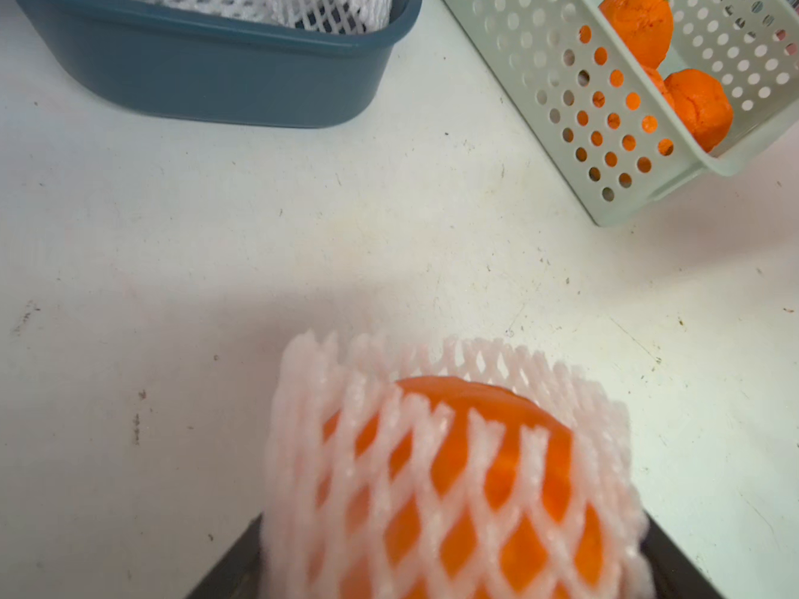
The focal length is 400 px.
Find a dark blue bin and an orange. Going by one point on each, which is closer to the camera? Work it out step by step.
Dark blue bin: pixel (170, 61), depth ≈ 15.1 cm
Orange: pixel (701, 104), depth ≈ 27.6 cm
Compare the depths: 15.1 < 27.6
Closer: dark blue bin
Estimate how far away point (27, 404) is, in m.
0.13
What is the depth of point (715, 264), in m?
0.30
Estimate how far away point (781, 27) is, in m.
0.34
